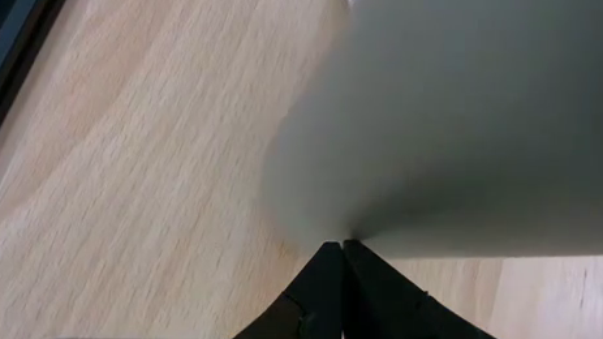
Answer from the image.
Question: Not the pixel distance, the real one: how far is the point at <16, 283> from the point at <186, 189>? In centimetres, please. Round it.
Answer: It comes to 7 centimetres.

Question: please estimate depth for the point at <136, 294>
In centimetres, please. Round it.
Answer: That's 15 centimetres.

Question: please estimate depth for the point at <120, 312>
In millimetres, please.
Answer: 149 millimetres from the camera.

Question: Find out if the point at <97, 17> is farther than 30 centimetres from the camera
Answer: no

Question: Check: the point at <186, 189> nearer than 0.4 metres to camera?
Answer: yes

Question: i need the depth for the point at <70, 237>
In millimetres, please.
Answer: It's about 150 millimetres away.

